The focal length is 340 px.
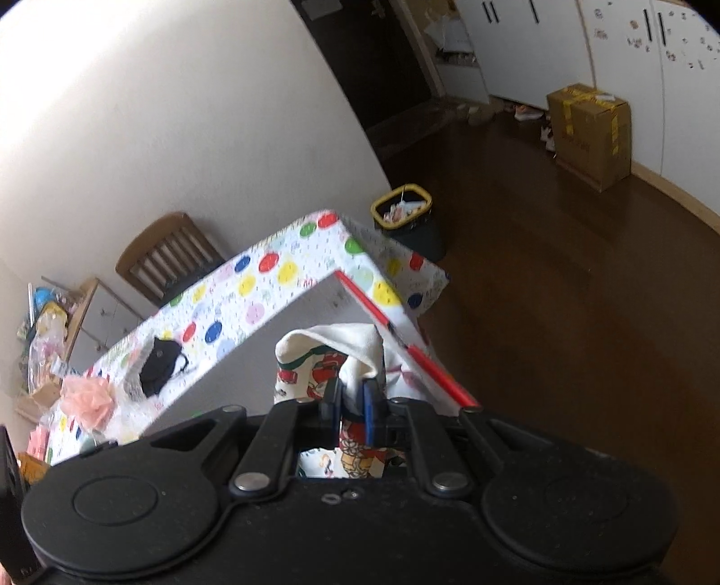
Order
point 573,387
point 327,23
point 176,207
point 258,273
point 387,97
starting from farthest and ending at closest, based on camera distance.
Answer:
1. point 387,97
2. point 327,23
3. point 176,207
4. point 573,387
5. point 258,273

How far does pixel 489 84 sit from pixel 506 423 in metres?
2.452

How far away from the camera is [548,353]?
932 millimetres

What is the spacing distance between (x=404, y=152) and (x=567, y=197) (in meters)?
1.191

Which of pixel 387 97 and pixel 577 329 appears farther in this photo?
pixel 387 97

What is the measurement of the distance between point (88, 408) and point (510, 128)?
2.414 metres

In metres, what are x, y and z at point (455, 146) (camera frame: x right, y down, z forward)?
(0.647, -1.024, 1.903)

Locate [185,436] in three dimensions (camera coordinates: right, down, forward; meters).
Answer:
(-0.046, 0.036, 0.079)

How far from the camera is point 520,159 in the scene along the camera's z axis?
1.554 metres

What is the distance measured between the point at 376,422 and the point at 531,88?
7.048 feet

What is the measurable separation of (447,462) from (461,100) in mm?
2840

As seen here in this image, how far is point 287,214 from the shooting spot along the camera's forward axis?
1274 millimetres

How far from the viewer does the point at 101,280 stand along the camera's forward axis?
1137 millimetres

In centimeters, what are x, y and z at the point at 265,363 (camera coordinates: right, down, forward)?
(-8.4, 5.4, 30.6)

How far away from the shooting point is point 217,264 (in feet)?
3.802

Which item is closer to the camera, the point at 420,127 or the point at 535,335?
the point at 535,335

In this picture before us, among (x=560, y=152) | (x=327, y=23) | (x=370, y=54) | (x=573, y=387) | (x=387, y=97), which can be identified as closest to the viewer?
(x=573, y=387)

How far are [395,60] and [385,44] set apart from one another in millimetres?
171

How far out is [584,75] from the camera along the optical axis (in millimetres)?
1021

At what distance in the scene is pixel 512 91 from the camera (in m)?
1.632

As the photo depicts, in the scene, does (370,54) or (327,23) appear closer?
(327,23)

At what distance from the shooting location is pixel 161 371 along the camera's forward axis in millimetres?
485

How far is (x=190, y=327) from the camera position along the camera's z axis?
0.540 metres
